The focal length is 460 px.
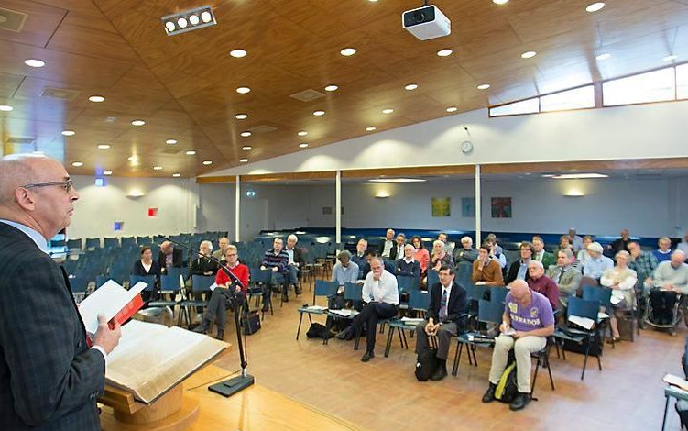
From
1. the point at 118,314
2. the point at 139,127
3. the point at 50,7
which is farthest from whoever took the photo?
the point at 139,127

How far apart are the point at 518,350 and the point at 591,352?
1843 millimetres

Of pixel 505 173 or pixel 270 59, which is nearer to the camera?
pixel 270 59

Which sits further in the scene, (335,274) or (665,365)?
(335,274)

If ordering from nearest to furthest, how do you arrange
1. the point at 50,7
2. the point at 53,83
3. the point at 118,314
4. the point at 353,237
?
1. the point at 118,314
2. the point at 50,7
3. the point at 53,83
4. the point at 353,237

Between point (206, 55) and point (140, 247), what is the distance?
7.74m

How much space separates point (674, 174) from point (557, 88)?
437cm

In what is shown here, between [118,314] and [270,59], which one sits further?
[270,59]

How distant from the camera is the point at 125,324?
1813mm

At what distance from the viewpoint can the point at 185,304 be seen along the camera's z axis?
6946 mm

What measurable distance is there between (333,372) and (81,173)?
14.0 meters

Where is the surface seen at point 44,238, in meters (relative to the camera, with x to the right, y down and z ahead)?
(-0.78, 0.06, 1.28)

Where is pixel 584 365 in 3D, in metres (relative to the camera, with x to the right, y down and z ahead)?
(2.61, 1.62, 4.71)

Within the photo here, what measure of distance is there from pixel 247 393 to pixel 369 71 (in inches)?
236

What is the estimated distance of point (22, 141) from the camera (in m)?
9.82

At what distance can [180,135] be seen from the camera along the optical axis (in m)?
10.1

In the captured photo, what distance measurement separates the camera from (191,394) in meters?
1.81

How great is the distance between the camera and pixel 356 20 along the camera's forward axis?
16.6ft

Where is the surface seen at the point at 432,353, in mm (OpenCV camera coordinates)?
(974, 1501, 4892)

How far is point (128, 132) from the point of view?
9422 mm

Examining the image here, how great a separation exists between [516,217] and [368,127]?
243 inches

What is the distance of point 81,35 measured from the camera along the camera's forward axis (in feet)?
15.3

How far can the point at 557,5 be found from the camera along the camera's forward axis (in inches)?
206
